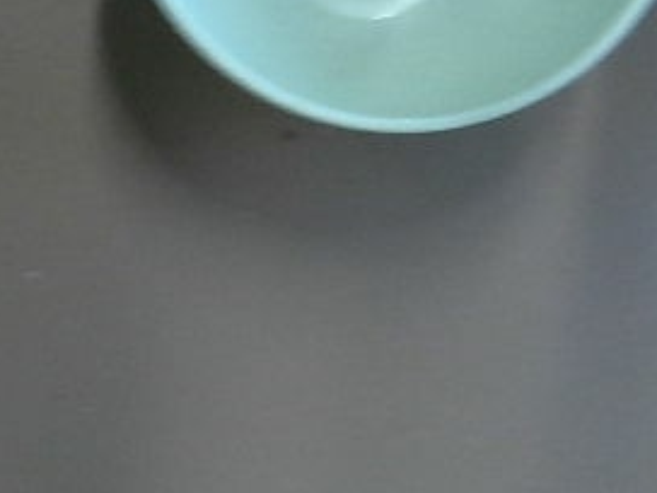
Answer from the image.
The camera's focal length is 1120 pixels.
point <160, 404> camera distance (centimetres): 30
point <1, 182> depth value (centimetres): 30
point <351, 13> depth from viewpoint (centimetres): 31
camera depth of point <121, 317> (centimetres): 30
point <518, 315> depth value (centimetres): 32
